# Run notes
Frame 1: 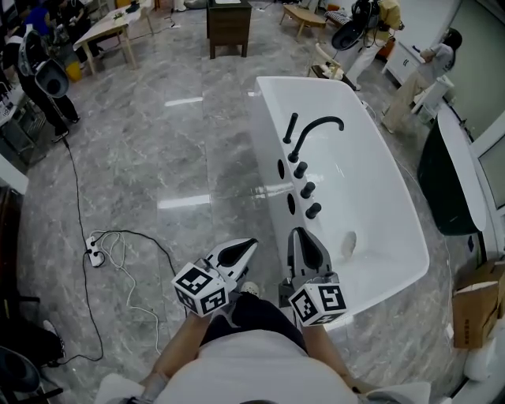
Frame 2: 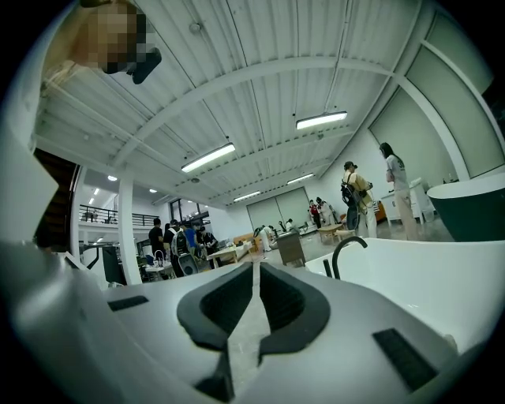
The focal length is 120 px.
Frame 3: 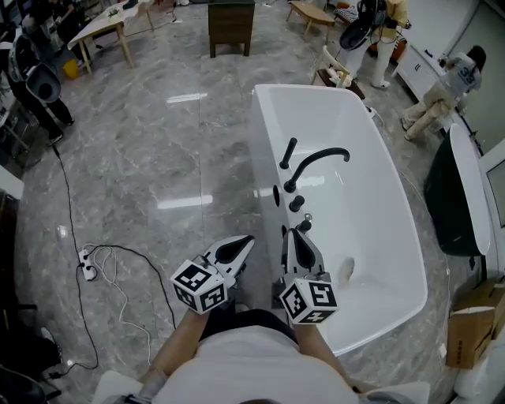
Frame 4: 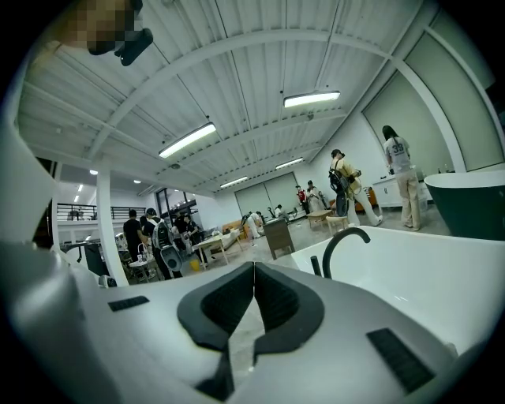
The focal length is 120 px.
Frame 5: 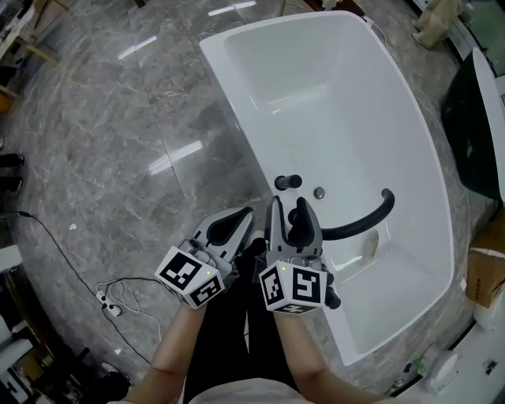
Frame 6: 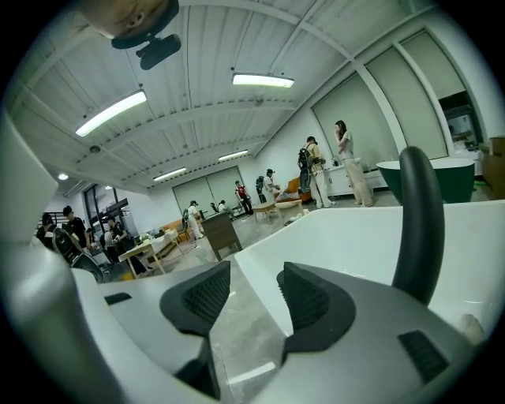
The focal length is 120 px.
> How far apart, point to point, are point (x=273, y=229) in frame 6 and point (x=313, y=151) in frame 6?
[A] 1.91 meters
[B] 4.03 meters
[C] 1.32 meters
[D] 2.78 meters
A
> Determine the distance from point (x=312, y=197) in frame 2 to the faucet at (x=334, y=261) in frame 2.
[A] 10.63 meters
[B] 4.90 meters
B
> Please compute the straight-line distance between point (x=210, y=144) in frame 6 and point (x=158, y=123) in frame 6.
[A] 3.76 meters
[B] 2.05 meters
B
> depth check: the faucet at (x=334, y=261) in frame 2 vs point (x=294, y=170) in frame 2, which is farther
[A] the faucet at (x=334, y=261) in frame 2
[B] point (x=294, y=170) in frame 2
B
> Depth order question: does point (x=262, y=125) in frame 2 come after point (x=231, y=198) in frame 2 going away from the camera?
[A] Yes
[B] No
B
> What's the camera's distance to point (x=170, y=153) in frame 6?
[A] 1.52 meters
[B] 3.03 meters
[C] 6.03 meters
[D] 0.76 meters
B
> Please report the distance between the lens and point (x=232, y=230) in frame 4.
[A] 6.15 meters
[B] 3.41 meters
B
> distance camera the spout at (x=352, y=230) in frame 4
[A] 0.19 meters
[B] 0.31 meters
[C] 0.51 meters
B
